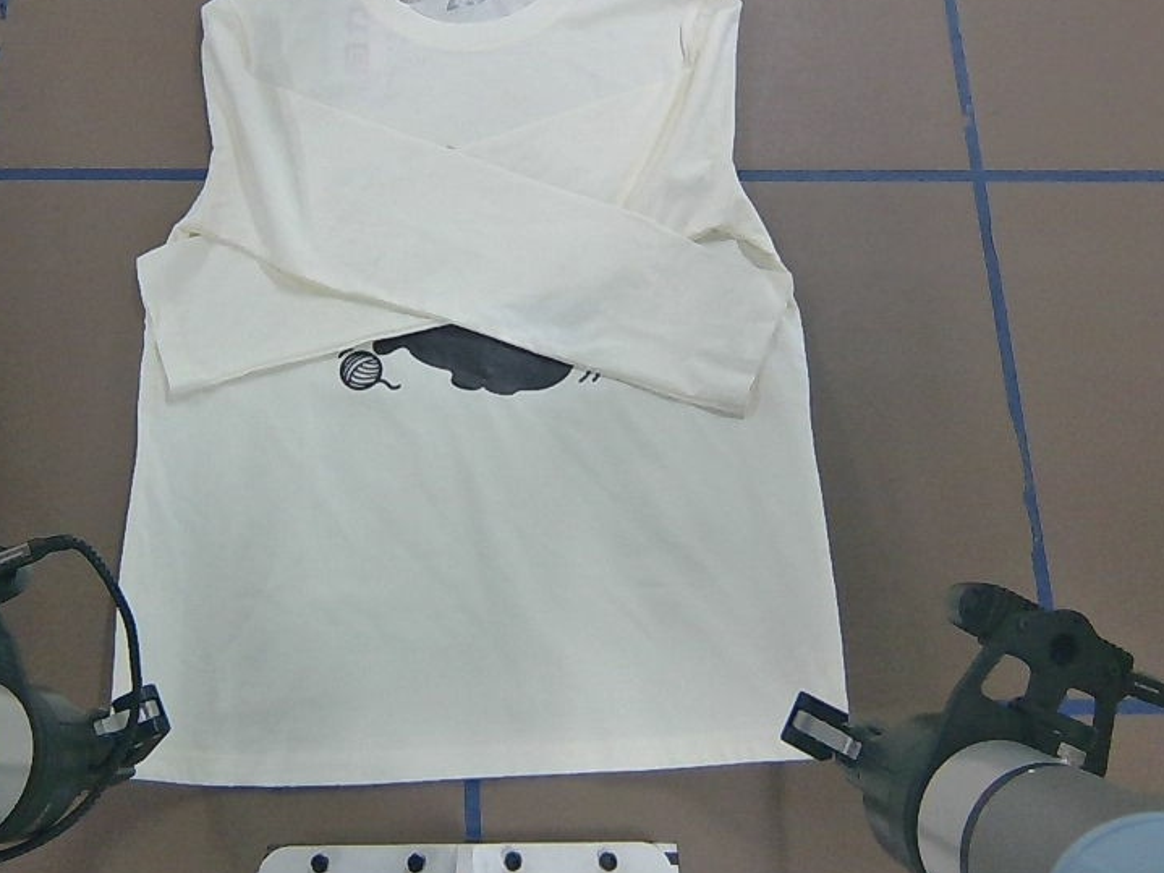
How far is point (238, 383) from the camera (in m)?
0.834
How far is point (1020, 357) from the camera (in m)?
0.852
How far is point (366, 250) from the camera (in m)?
0.868
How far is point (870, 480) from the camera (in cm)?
81.7
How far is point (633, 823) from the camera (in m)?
0.735
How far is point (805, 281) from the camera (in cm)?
86.7
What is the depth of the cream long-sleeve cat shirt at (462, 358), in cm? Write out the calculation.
Physical size ~ 46.4 cm
Edges: (147, 367), (777, 349)
Size in the image = sqrt((777 - 147)**2 + (367 - 349)**2) = 630 px
Focal length ~ 1130 px
Distance from the camera = focal length * physical size / size in the image = 1130 * 46.4 / 630 = 83.2 cm
